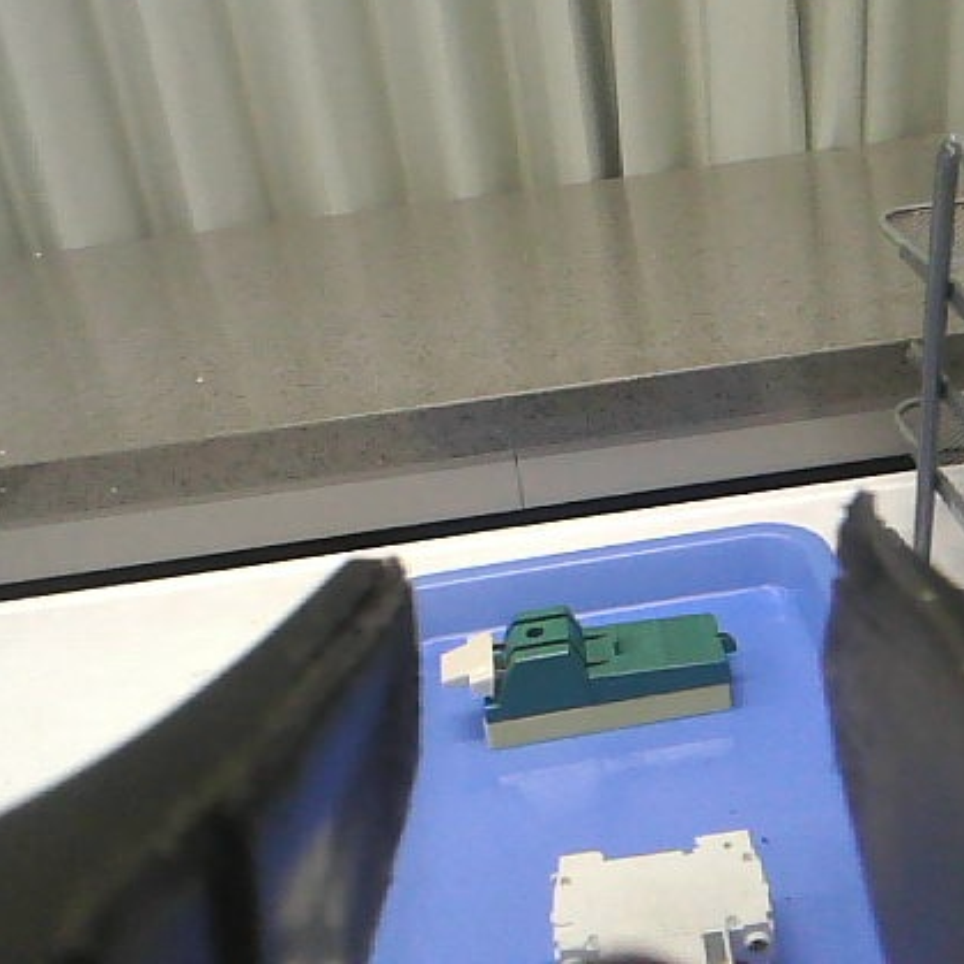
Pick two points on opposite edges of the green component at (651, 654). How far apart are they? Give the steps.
Real span ≈ 11.7 cm
Edge pixels: (497, 669), (736, 646)
Apparent span = sqrt((736 - 497)^2 + (669 - 646)^2) = 240 px
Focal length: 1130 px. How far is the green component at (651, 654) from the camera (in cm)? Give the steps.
Distance = focal length * real span / apparent span = 1130 * 11.7 / 240 = 55.1 cm
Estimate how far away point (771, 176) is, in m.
1.18
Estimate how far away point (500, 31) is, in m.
1.22
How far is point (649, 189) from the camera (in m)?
1.19
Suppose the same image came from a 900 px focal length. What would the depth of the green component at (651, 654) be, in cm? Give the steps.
Distance = focal length * real span / apparent span = 900 * 11.7 / 240 = 43.9 cm
